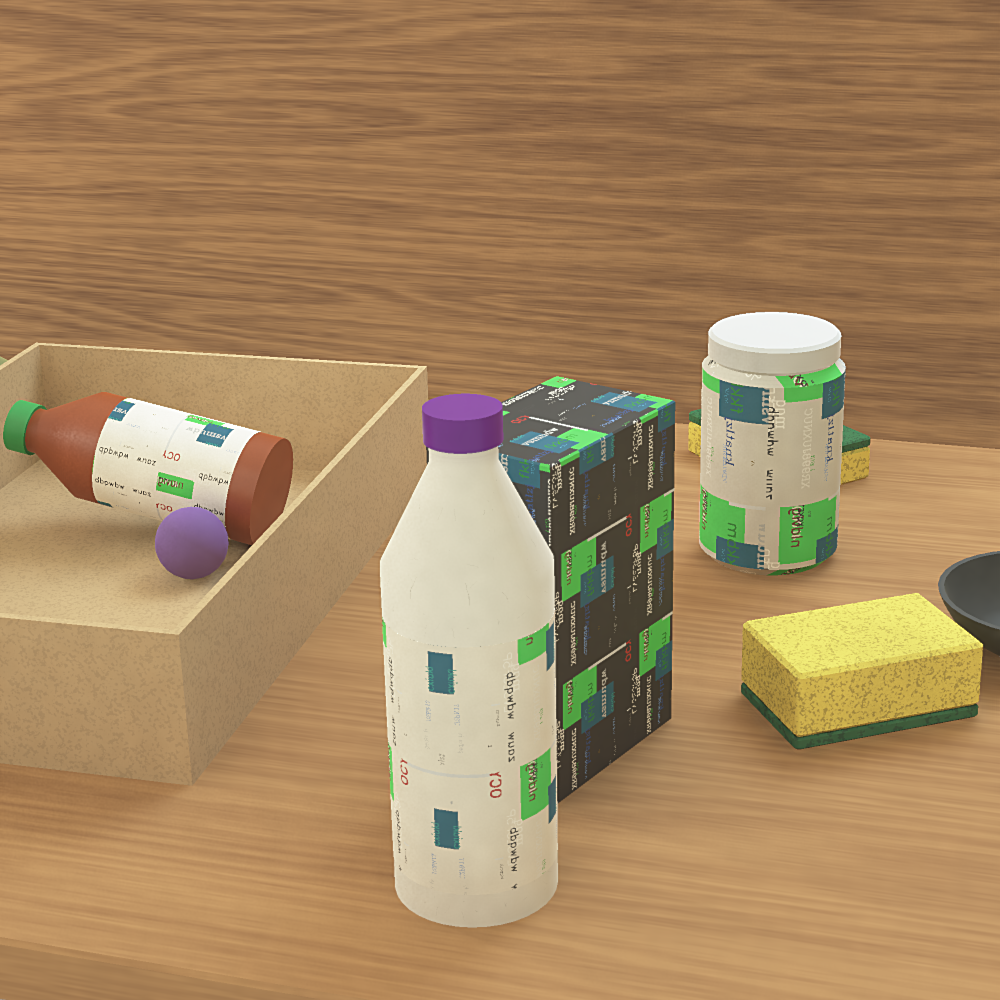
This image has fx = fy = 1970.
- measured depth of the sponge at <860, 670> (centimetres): 89.4
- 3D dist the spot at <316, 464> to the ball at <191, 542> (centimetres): 18.5
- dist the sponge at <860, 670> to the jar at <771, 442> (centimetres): 18.7
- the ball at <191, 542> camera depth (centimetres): 106.2
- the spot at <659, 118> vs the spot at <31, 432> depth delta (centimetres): 26.4
